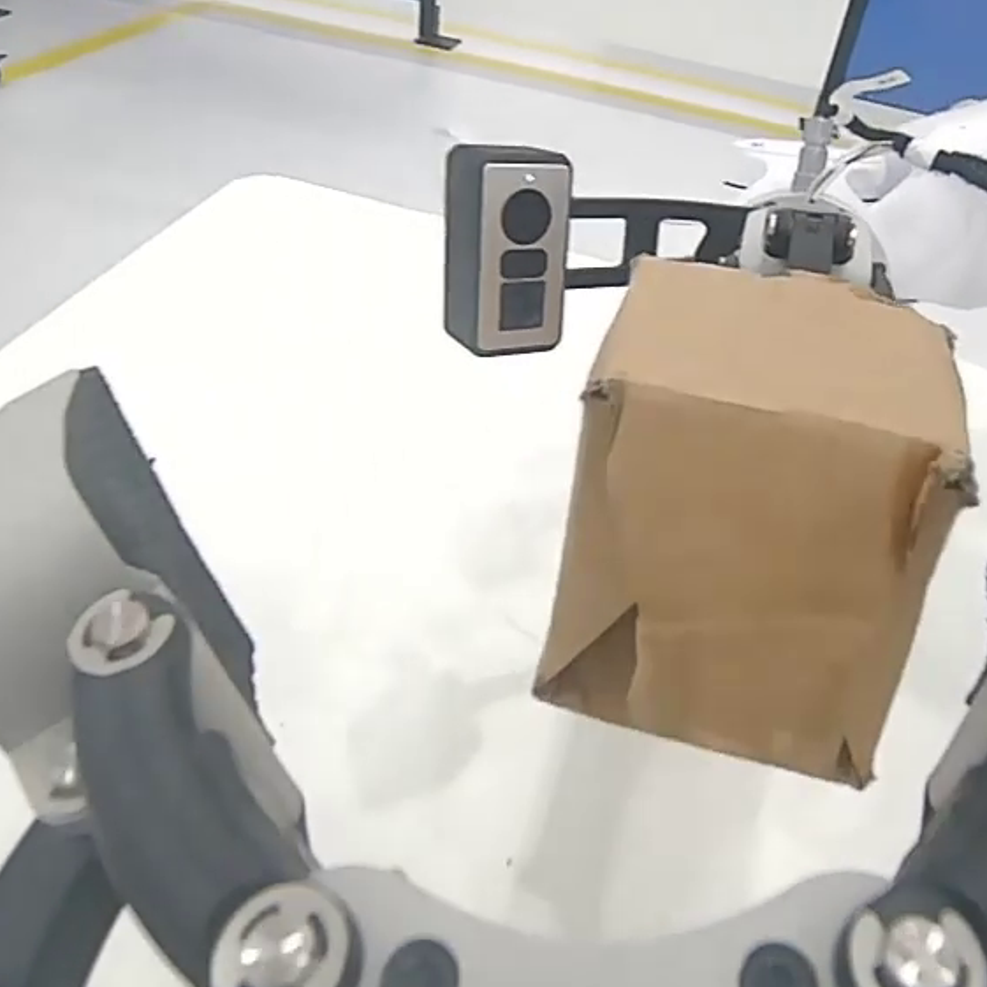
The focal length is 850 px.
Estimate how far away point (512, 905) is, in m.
0.267
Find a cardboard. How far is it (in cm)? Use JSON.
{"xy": [769, 489], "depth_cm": 15.6}
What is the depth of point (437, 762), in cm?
30.0
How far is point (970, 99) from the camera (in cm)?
279.0
